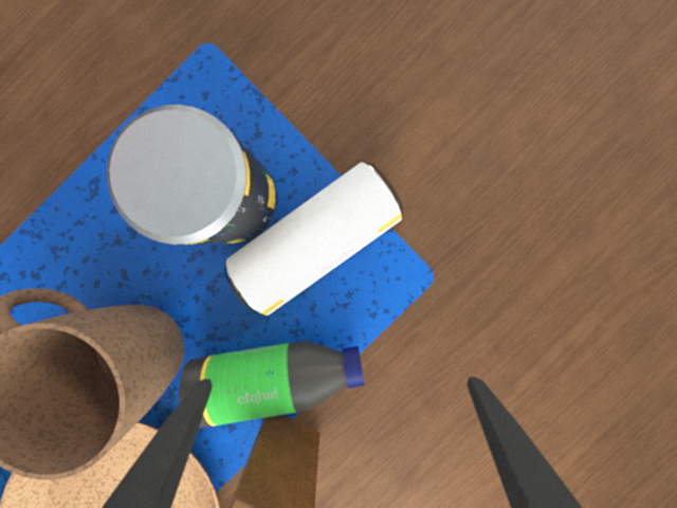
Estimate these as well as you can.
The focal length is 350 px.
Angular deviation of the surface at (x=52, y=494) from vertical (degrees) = 89 deg
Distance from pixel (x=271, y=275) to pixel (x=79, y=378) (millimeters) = 179 millimetres
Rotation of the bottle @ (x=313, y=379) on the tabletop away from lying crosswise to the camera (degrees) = 9 deg
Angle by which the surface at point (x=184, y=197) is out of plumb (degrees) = 90 deg
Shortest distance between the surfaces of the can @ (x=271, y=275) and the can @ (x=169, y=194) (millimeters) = 4 millimetres
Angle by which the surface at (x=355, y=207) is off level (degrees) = 0 deg
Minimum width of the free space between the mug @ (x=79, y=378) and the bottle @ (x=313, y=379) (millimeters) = 10 millimetres
